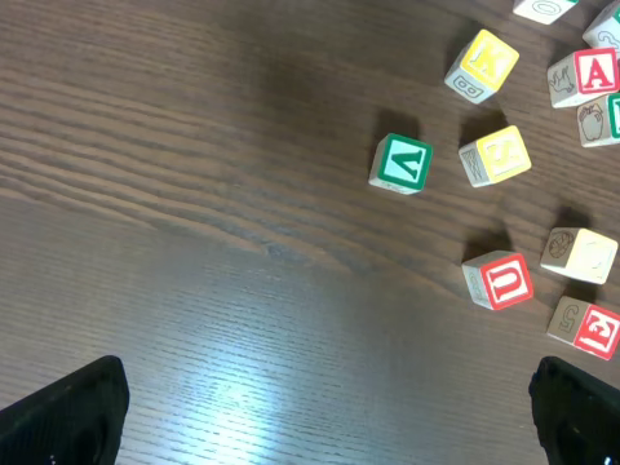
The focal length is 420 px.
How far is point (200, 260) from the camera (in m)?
0.285
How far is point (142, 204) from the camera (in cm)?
28.1
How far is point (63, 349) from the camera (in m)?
0.279
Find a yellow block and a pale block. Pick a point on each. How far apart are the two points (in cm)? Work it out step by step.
Yellow block: at (491, 58), depth ≈ 26.6 cm
Pale block: at (402, 162), depth ≈ 26.3 cm
Difference in the image plane ≈ 8.8 cm
Depth difference = 26.6 - 26.3 = 0.3 cm
Total distance = sqrt(difference in the image plane^2 + depth difference^2) = sqrt(8.8^2 + 0.3^2) = 8.8 cm
